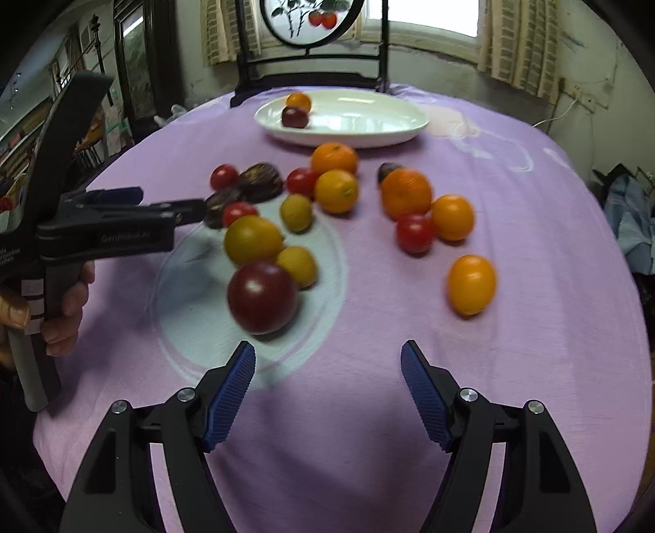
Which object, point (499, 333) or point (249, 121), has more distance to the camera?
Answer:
Point (249, 121).
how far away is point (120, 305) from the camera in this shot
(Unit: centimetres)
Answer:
About 16.0 centimetres.
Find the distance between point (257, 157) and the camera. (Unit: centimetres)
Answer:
About 27.7 centimetres.
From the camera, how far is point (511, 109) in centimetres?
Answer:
About 66.7 centimetres.
